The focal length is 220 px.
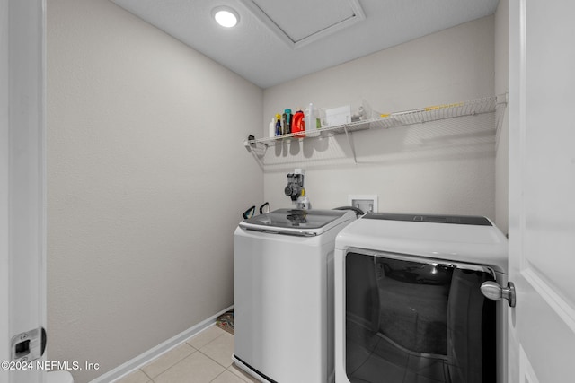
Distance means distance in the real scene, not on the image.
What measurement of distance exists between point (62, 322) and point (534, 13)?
7.59ft

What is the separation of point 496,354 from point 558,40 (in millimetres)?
1098

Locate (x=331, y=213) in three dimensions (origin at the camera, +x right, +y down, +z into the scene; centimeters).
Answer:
(34, 17, 169)

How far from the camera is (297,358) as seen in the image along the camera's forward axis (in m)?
1.30

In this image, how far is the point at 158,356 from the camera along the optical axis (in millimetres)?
1690

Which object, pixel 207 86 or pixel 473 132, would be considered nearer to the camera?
pixel 473 132

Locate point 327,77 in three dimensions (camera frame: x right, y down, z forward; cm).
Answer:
(41, -116, 224)

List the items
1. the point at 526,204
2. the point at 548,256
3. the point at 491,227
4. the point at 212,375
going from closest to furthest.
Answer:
the point at 548,256 < the point at 526,204 < the point at 491,227 < the point at 212,375

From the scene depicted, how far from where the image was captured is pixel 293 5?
4.95 ft

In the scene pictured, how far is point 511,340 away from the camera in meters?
0.64

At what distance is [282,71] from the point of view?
2.32 meters

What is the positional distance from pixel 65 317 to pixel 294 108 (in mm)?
2455

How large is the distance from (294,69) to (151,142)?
60.6 inches

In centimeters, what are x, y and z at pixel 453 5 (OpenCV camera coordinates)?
(112, -126, 149)

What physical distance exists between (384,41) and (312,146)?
1073 mm

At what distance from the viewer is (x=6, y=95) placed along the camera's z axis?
40 cm

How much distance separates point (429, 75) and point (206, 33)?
71.6 inches

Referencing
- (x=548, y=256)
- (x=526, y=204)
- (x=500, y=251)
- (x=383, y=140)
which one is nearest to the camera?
(x=548, y=256)

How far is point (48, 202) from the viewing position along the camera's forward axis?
4.02 ft

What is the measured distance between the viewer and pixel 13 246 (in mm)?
408

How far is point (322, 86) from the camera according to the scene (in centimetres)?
227

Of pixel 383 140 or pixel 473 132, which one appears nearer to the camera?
pixel 473 132

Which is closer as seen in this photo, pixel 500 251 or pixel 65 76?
pixel 500 251
